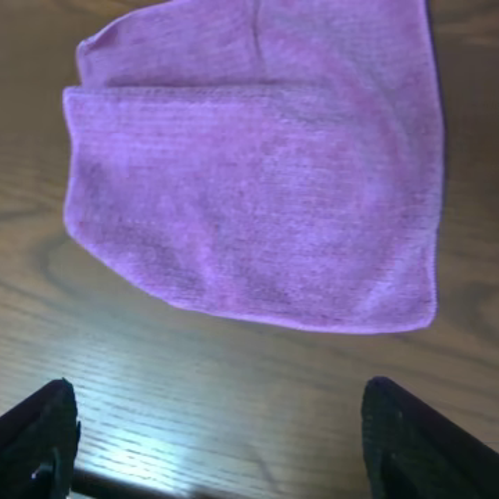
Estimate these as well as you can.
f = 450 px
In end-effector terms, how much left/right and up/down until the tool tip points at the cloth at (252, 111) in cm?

To center the cloth at (252, 111) on the tool axis, the gripper moves 2.9 centimeters to the right and 2.2 centimeters up.

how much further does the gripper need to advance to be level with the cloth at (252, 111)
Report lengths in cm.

To be level with the cloth at (252, 111), the gripper must still advance 29.0 centimeters.

